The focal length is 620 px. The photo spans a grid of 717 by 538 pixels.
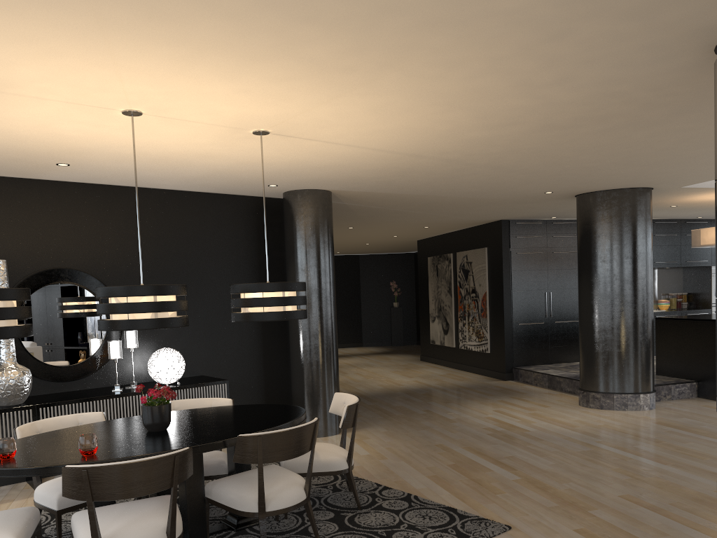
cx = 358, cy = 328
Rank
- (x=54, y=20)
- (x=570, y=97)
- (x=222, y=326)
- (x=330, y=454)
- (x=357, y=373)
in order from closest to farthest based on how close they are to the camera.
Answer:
1. (x=54, y=20)
2. (x=570, y=97)
3. (x=330, y=454)
4. (x=222, y=326)
5. (x=357, y=373)

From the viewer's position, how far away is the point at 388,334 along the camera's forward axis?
18.4 m

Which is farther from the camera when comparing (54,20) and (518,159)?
(518,159)

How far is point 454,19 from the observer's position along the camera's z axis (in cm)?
266

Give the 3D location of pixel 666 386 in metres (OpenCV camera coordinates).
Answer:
(4.10, 0.77, 8.21)

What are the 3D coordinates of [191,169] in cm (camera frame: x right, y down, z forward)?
(-148, -141, 547)

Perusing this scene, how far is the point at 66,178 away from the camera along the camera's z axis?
5.65 metres

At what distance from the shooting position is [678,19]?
274 centimetres

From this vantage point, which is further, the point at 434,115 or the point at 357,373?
the point at 357,373

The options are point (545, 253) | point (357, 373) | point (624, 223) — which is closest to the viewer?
point (624, 223)

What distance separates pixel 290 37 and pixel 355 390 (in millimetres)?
7729

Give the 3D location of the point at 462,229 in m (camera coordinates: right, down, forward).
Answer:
(1.99, -1.89, 11.80)

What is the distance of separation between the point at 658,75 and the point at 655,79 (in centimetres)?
8

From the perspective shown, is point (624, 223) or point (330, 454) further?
point (624, 223)

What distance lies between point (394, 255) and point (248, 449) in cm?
1510

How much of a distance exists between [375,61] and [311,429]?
211cm

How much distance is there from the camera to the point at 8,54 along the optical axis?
9.33ft

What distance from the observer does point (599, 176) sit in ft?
21.7

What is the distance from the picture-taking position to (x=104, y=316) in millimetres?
6005

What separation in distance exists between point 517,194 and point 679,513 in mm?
4552

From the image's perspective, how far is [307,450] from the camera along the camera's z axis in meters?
3.80

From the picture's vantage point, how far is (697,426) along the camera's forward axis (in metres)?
6.69

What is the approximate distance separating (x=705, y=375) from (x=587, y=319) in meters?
1.88
